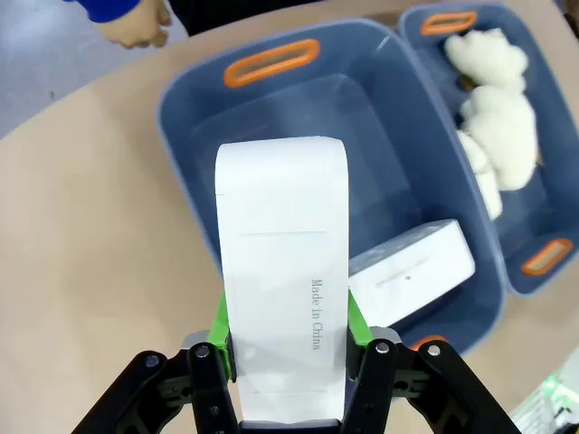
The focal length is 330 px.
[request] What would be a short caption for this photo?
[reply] Gripper holding a white box over a bin
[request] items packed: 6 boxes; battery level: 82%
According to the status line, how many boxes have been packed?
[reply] 6 boxes have been packed.
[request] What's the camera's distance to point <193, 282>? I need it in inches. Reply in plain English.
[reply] Measured from the camera, point <193, 282> is 11.4 in away.
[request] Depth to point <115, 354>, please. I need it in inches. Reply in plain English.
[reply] The image puts point <115, 354> at a depth of 10.9 in.
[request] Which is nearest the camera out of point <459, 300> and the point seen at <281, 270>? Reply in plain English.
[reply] Of the two, point <459, 300> and the point seen at <281, 270>, the one nearest the camera is the point seen at <281, 270>.
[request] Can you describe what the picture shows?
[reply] A black and green gripper holds a white box above a blue bin with orange handles, with another white box inside it and a second bin of fluffy white toys beside it on a table.
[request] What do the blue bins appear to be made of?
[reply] They appear to be made of plastic.
